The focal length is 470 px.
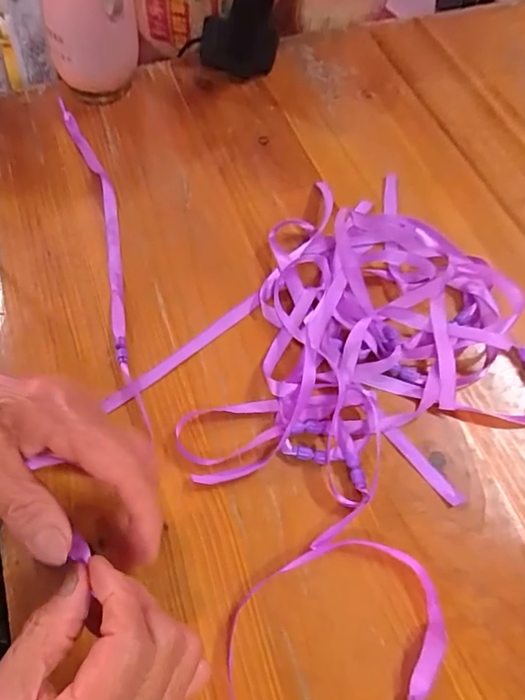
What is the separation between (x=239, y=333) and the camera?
1.143 ft

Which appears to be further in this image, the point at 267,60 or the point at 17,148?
the point at 267,60

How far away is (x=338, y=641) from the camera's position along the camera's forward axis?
23.9 cm

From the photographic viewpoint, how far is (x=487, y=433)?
329 mm

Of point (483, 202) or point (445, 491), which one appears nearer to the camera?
point (445, 491)

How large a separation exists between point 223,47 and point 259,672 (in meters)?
0.544

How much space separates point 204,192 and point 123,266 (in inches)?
3.98

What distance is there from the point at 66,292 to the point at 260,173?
0.656ft

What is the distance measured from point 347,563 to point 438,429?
0.361 feet

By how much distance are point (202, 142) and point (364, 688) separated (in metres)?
0.438

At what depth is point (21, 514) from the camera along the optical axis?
0.172 meters

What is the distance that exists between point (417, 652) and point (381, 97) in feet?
1.557

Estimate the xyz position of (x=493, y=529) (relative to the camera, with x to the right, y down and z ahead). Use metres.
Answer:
(0.134, 0.109, 0.289)

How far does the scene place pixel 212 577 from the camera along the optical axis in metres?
0.250

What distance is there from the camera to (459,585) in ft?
0.876

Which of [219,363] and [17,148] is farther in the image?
[17,148]

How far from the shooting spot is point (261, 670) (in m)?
0.224

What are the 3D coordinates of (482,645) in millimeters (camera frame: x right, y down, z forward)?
(118, 161, 250)

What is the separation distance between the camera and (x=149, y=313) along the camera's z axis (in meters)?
0.350

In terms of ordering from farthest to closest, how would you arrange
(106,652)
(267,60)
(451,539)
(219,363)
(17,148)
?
(267,60), (17,148), (219,363), (451,539), (106,652)

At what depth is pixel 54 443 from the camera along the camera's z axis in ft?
0.579

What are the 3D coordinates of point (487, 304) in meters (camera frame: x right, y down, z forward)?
(0.150, -0.023, 0.373)

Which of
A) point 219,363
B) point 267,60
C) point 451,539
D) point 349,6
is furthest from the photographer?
point 349,6
